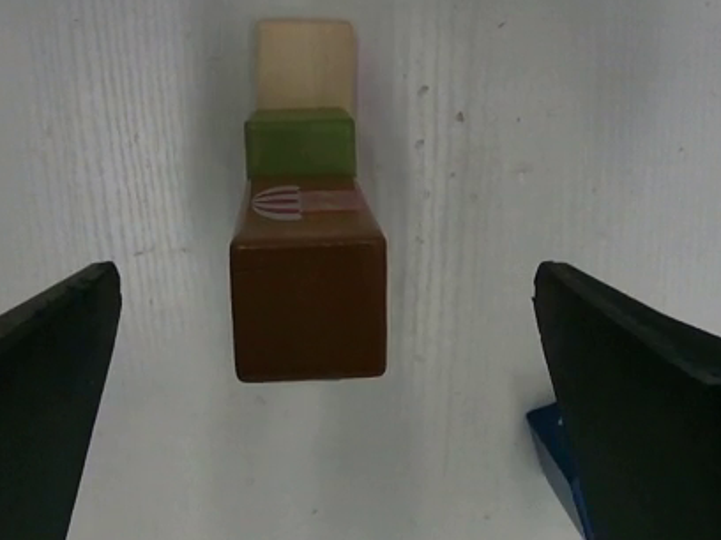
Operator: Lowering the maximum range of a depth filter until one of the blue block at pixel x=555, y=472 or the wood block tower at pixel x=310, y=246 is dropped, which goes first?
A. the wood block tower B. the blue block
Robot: B.
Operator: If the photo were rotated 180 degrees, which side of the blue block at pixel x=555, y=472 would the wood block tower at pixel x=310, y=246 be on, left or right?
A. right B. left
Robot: A.
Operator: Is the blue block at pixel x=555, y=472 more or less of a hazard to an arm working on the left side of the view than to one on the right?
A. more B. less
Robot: B.
